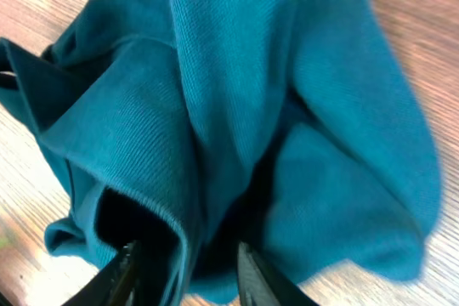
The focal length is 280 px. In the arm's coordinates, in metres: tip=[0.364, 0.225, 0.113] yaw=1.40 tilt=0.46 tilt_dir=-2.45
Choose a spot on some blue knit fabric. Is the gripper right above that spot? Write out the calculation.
Blue knit fabric: at (219, 114)
Spot straight below the gripper: (253, 177)
Error right in the image ≈ 0.003 m
Error up in the image ≈ 0.048 m
Image right, in the arm's axes = (cos(yaw), sin(yaw)) = (cos(1.40), sin(1.40)) = (0.170, 0.985)
Image up, in the arm's axes = (-sin(yaw), cos(yaw)) = (-0.985, 0.170)
Move = error right × image right + error up × image up = 0.003 × (0.170, 0.985) + 0.048 × (-0.985, 0.170) = (-0.047, 0.011) m
New position = tip + move = (0.364, 0.225) + (-0.047, 0.011) = (0.317, 0.236) m
Distance to move = √((-0.047)² + 0.011²) = 0.048 m
Lined up (within 0.02 m)? 0.048 ≥ 0.02, so no
